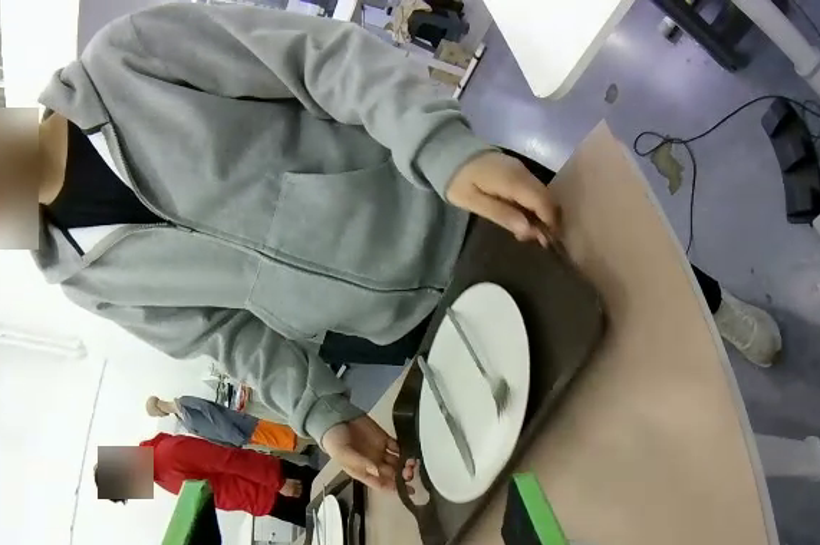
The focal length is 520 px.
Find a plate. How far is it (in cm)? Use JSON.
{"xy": [486, 309], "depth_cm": 56.5}
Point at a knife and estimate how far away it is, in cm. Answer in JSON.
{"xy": [453, 426], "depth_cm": 59.3}
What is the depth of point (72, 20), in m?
2.24
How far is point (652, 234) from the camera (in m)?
0.38
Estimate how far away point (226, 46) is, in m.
0.50
